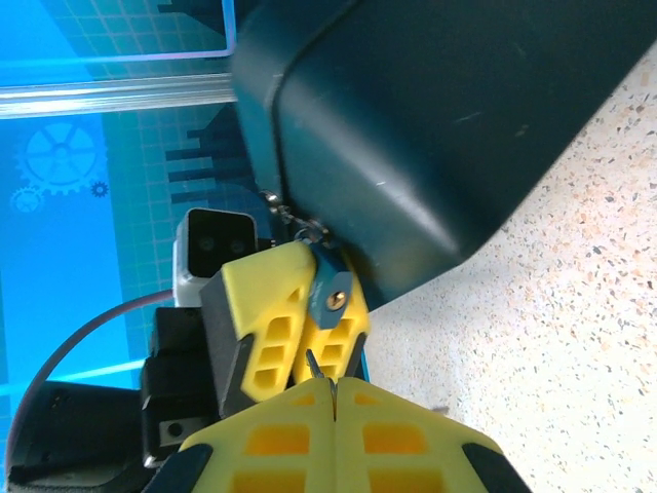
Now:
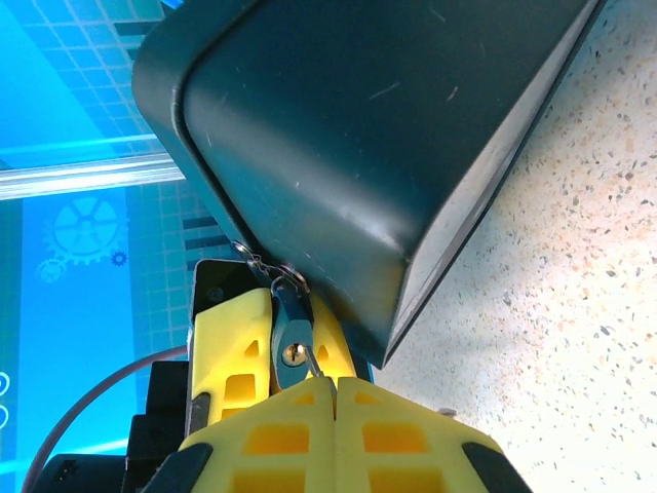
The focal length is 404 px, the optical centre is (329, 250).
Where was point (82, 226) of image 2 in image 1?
[57, 154]
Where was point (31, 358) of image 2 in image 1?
[14, 288]
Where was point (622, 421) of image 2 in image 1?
[600, 327]
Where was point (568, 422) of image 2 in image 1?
[551, 332]
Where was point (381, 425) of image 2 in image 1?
on the gripper
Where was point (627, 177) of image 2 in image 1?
[636, 111]
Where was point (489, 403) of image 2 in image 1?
[476, 322]
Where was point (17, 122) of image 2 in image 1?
out of view
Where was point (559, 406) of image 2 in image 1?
[545, 319]
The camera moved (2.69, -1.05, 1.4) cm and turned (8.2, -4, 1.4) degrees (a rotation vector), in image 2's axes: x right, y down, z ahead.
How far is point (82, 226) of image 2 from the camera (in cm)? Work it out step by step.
Match in image 1: (57, 154)
Lens distortion: small
Without the rotation = (57, 154) rotated by (-8.2, 4, -1.4) degrees = (100, 222)
Disparity in x = 100 − 82 = 18 px
Pixels from centre = 100 − 329 = -229 px
Depth = (focal length × move right − pixels from centre × move ahead) ÷ disparity = (404 × 2.69 − (-229) × 1.4) ÷ 18 = (1086.76 − (-320.6)) ÷ 18 = 1407.36 ÷ 18 = 78.2 cm
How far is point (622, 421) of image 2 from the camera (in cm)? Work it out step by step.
Match in image 1: (600, 327)
Lens distortion: small
Without the rotation = (600, 327) rotated by (-8.2, 4, -1.4) degrees = (658, 387)
Disparity in x = 658 − 622 = 36 px
Pixels from centre = 658 − 329 = 329 px
Depth = (focal length × move right − pixels from centre × move ahead) ÷ disparity = (404 × 2.69 − 329 × 1.4) ÷ 36 = (1086.76 − 460.6) ÷ 36 = 626.16 ÷ 36 = 17.4 cm
